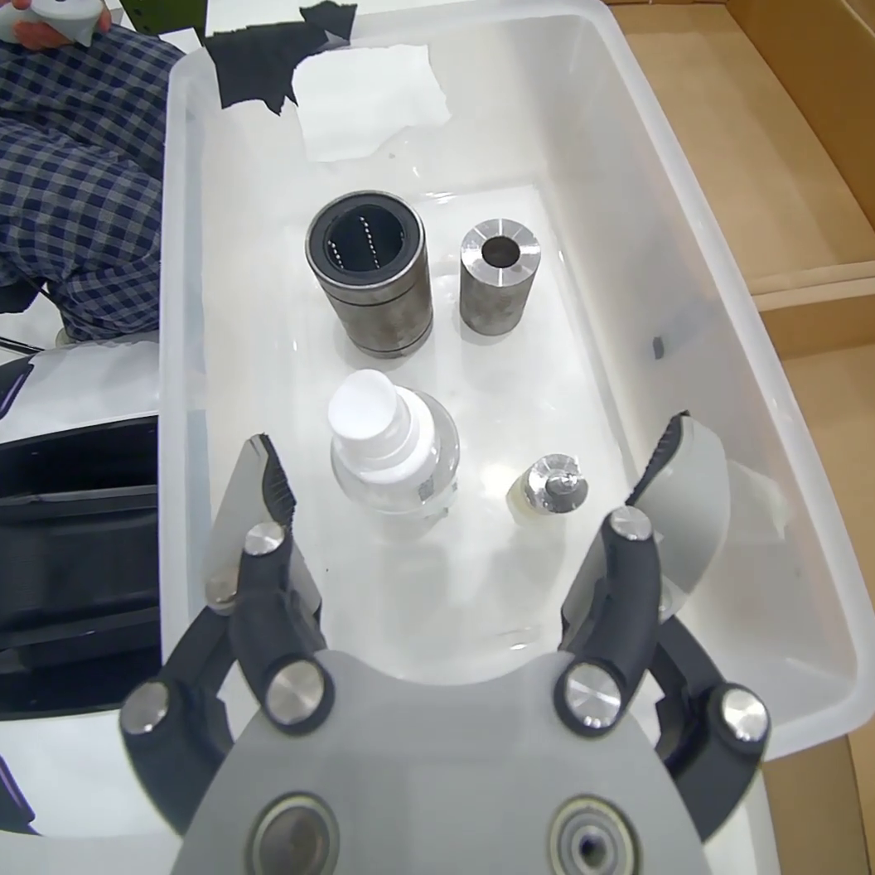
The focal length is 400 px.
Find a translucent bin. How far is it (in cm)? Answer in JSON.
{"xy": [639, 326], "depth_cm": 18.3}
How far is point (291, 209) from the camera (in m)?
0.244
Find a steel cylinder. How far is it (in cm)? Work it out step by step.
Pixel: (366, 253)
Edge pixels: (342, 197), (417, 347)
Span in pixels = sqrt((417 - 342)^2 + (347 - 197)^2) = 168 px
Real span: about 8.0 cm
Distance = focal length * real span / span in pixels = 400 * 8.0 / 168 = 19.0 cm
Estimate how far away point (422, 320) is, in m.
0.209
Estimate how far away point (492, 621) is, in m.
0.194
